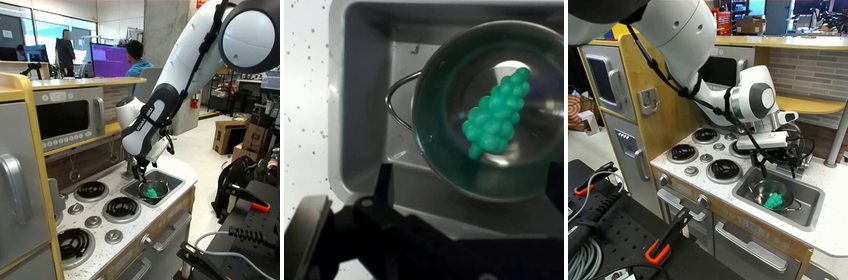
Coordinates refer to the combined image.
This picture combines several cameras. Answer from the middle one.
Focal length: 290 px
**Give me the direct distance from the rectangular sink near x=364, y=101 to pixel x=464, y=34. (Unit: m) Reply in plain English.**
The segment joining the rectangular sink near x=364, y=101 and pixel x=464, y=34 has a length of 0.112 meters.

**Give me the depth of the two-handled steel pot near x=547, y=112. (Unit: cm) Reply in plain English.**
The camera is separated from the two-handled steel pot near x=547, y=112 by 22.7 centimeters.

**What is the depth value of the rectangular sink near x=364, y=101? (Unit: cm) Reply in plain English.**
The rectangular sink near x=364, y=101 sits 26.0 centimeters from the camera.

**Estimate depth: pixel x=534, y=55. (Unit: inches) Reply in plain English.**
From the lens, pixel x=534, y=55 is about 8.4 inches away.

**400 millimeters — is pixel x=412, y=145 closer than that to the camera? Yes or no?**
yes

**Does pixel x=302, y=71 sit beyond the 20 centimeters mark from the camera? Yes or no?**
yes

